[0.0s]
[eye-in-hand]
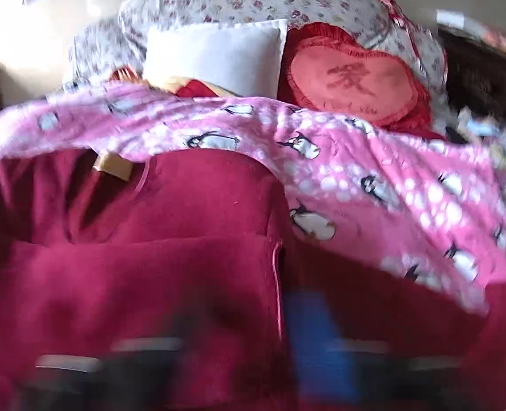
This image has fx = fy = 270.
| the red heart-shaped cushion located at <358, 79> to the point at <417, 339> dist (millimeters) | 638 |
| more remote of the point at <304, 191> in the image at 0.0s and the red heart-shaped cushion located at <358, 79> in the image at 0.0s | red heart-shaped cushion located at <358, 79> in the image at 0.0s |
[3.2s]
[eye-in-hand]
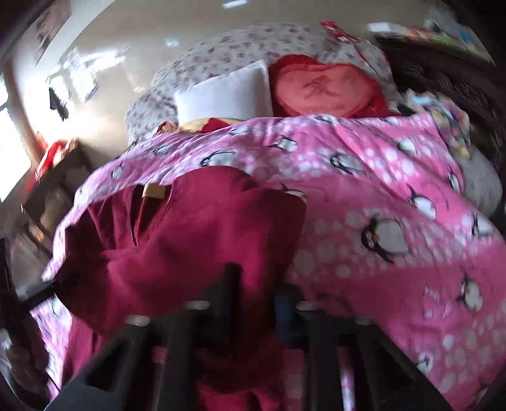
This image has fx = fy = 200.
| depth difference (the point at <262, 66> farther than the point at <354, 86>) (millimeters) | 104 |
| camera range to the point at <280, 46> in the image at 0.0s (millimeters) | 656 |
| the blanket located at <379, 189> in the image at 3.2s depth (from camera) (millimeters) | 199 |
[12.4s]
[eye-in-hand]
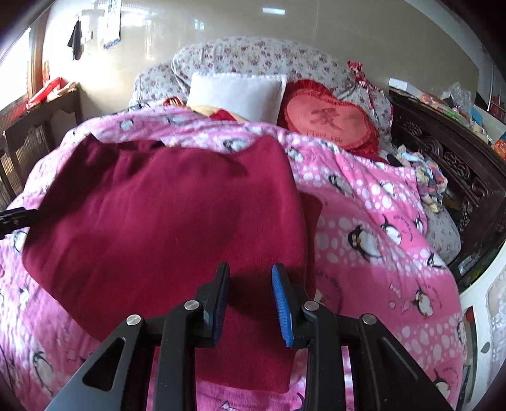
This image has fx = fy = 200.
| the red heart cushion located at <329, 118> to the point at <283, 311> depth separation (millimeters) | 544 |
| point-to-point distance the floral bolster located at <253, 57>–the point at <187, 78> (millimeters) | 322 |
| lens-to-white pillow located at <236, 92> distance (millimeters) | 626 |
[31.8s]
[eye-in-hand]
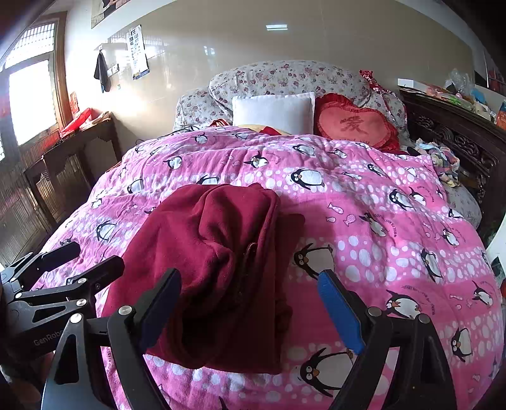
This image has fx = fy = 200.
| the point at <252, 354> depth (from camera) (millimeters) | 125 |
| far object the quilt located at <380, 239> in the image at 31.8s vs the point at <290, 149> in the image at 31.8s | point at <290, 149> in the image at 31.8s |
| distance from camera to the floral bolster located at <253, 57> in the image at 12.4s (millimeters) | 643 |
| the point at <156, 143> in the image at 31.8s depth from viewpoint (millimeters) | 531 |
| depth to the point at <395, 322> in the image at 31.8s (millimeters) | 57 |
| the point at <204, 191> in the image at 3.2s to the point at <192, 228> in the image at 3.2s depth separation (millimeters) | 35 |
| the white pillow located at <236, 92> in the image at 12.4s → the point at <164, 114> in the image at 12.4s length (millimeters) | 348 |
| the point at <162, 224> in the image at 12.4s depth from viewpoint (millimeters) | 169 |
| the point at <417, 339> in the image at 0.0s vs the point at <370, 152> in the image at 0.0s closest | point at <417, 339> in the image at 0.0s |
